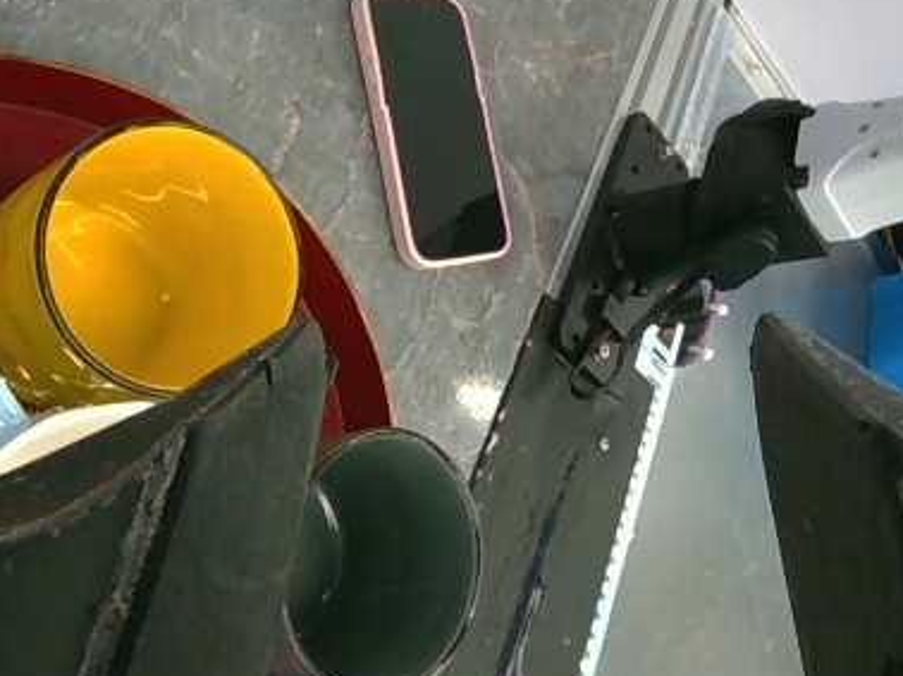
In this image, is the phone at 445,194 less than 20 inches from the tips of the fingers? True or false?
true
how far left or right do the fingers have to go to be in line with the yellow cup at 137,266
Measure in inches.
left by 6.1
If you want to line up with the dark green cup at 385,557, is it a left or a right move?
left
